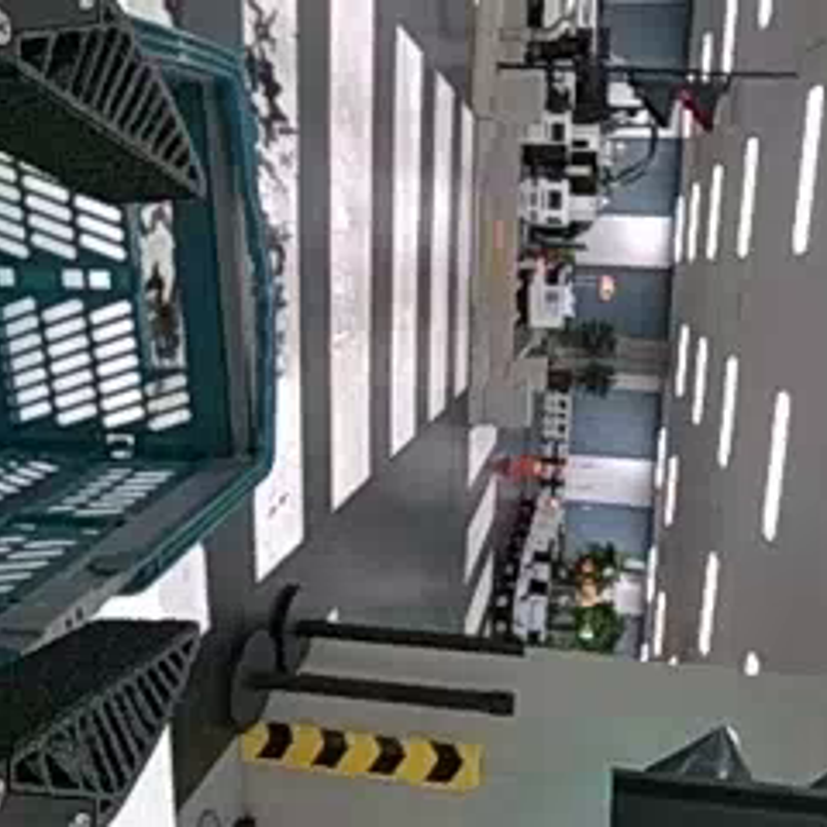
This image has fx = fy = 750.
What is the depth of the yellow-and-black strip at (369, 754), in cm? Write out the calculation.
Real size ≈ 79.7 cm
Edges: (243, 737), (482, 770)
Size in pixels = √((482 - 243)² + (770 - 737)²) = 241 px
Distance = focal length · real size / size in pixels = 750 · 79.7 / 241 = 248.0 cm
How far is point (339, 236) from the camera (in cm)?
306.7
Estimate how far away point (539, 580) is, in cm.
987.4
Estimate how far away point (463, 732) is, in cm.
250.6
